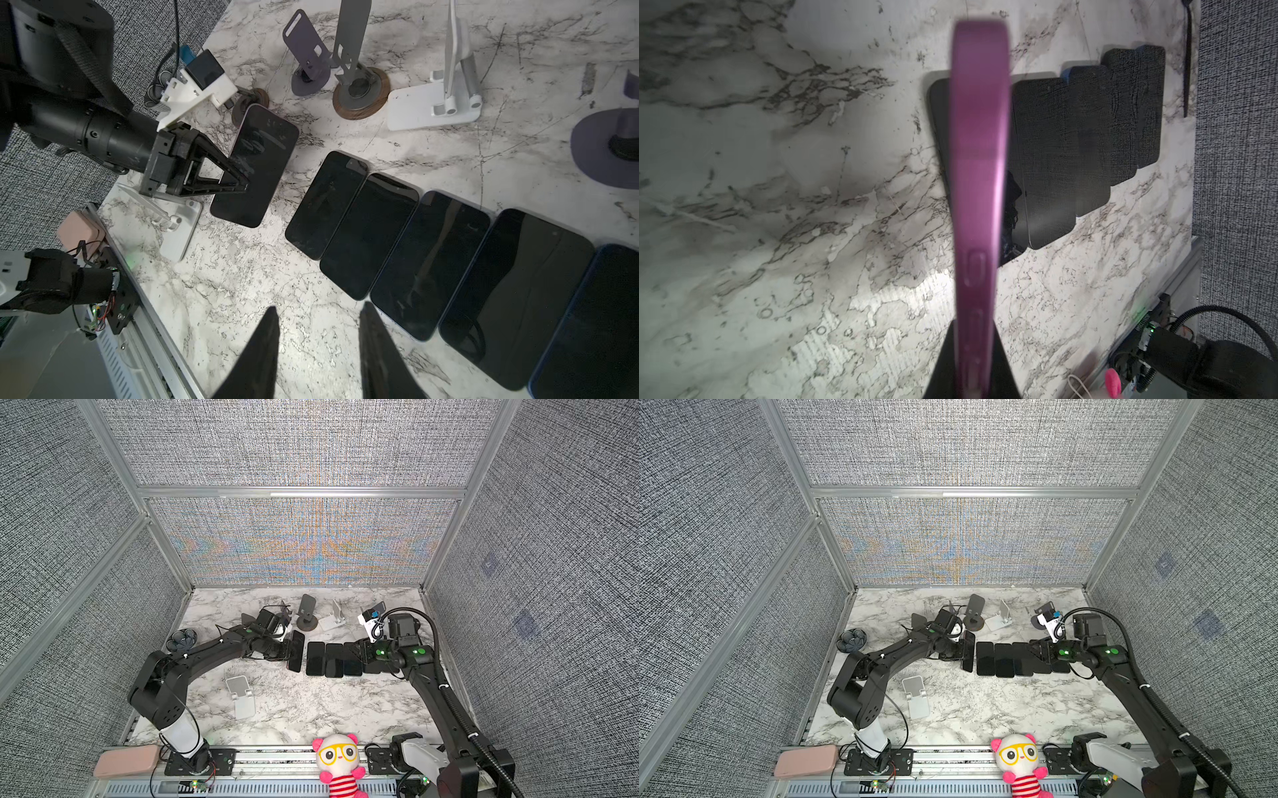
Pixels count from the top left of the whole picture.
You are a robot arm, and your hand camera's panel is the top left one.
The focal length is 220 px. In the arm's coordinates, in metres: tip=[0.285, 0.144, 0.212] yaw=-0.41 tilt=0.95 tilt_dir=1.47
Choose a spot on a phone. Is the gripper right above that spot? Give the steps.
Phone: at (257, 162)
Where the gripper would land: (374, 303)
Error right in the image ≈ -0.119 m
Error up in the image ≈ 0.160 m
Image right, in the arm's axes = (cos(yaw), sin(yaw)) = (cos(-0.41), sin(-0.41)) = (0.917, -0.399)
Image up, in the arm's axes = (-sin(yaw), cos(yaw)) = (0.399, 0.917)
Move = error right × image right + error up × image up = -0.119 × (0.917, -0.399) + 0.160 × (0.399, 0.917) = (-0.045, 0.194) m
Target = tip + move = (0.285, 0.144) + (-0.045, 0.194) = (0.240, 0.338) m
Distance to move = √((-0.045)² + 0.194²) = 0.199 m
Lined up (within 0.02 m)? 0.199 ≥ 0.02, so no
